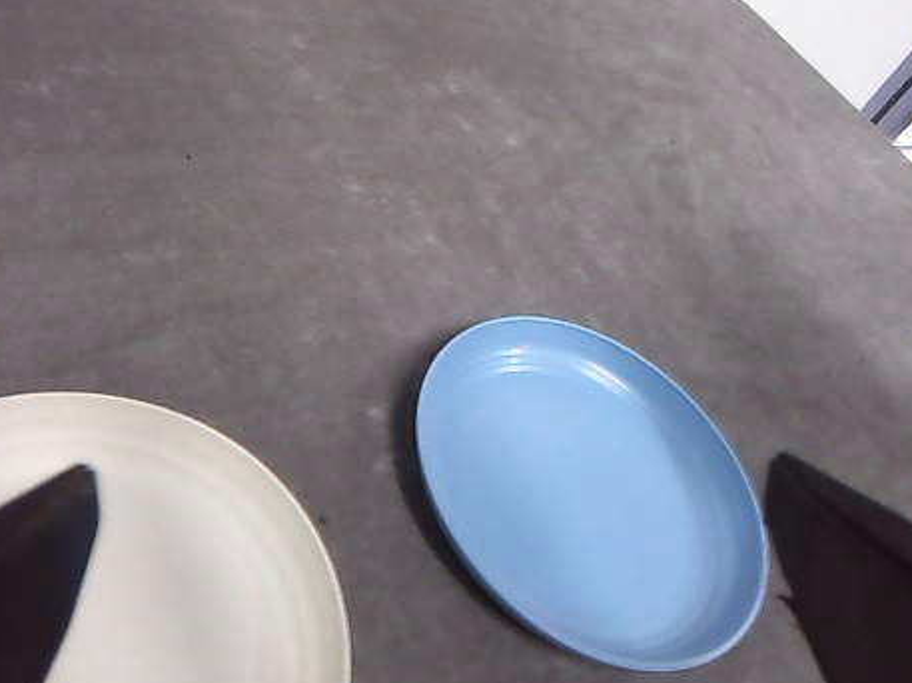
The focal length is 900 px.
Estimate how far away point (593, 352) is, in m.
0.536
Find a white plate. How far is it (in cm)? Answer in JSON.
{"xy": [210, 636], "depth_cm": 35.3}
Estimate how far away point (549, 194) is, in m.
0.673
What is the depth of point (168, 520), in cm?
38.0
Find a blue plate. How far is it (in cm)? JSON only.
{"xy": [591, 494], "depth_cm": 47.2}
